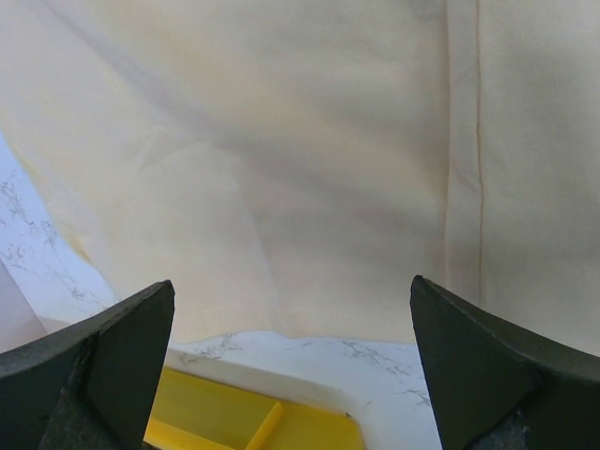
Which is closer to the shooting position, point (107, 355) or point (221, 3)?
point (107, 355)

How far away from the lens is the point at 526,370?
7.5cm

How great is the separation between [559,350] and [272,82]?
135mm

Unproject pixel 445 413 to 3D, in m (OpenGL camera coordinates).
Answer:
(0.041, -0.053, -0.115)

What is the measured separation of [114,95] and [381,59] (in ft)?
0.478

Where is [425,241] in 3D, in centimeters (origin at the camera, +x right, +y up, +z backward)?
(5.1, -0.7, -16.9)

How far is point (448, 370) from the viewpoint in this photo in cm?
11.2

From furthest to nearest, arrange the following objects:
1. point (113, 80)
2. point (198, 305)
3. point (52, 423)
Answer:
point (198, 305) > point (113, 80) > point (52, 423)

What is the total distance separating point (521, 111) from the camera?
0.427 ft

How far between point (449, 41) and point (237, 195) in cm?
11.8

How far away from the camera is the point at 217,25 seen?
6.62 inches

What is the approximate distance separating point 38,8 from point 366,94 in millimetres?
183

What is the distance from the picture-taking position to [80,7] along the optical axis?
0.652 feet

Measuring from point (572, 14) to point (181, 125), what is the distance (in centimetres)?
16.0

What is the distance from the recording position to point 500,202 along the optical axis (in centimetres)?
14.6

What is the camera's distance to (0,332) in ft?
1.359

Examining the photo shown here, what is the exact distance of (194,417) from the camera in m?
0.274

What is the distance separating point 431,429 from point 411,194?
0.139 metres

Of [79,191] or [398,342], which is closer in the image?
[398,342]

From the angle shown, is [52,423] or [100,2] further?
[100,2]

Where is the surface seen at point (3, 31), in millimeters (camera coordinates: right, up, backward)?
(-170, 111, -236)

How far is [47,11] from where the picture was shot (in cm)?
21.1

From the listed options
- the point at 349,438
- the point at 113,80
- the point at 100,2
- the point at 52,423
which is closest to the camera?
the point at 52,423
